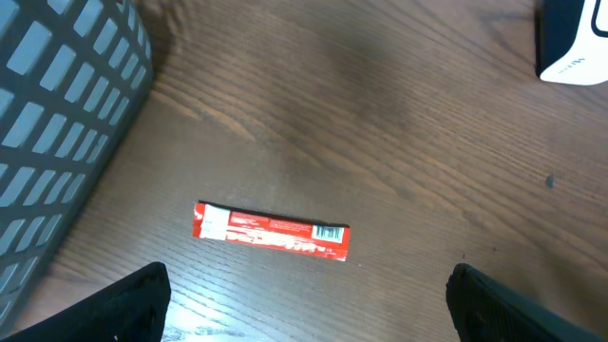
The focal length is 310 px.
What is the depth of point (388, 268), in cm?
32.6
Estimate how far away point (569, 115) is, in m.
0.38
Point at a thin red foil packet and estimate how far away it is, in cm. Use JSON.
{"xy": [226, 223], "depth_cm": 31.2}
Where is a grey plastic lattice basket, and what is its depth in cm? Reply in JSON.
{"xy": [77, 66], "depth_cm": 19.4}
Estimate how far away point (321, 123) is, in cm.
34.0
